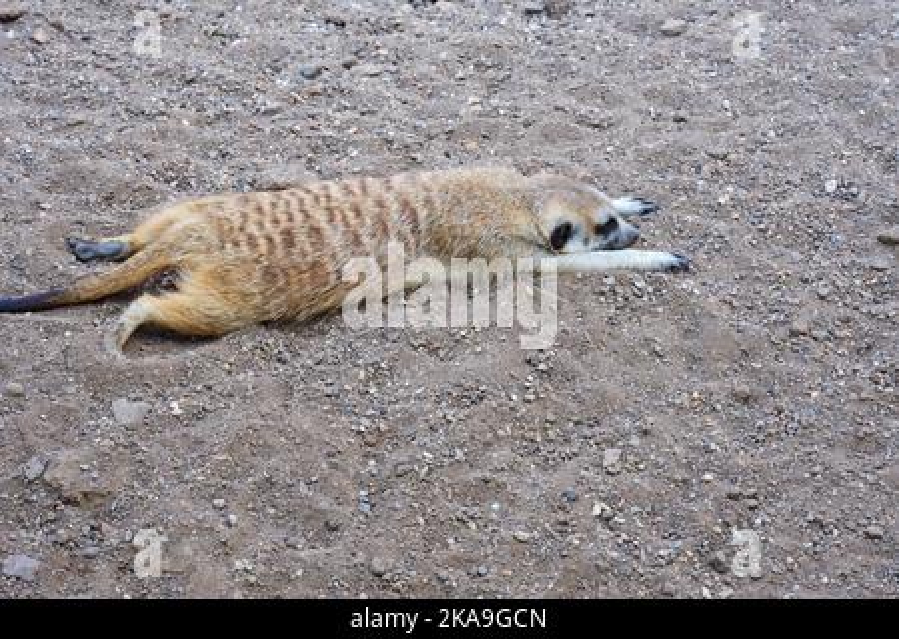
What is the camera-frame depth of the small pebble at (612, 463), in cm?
226.6
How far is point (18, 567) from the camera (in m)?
2.029
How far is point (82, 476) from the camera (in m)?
2.162
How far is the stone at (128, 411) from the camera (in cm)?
231.8
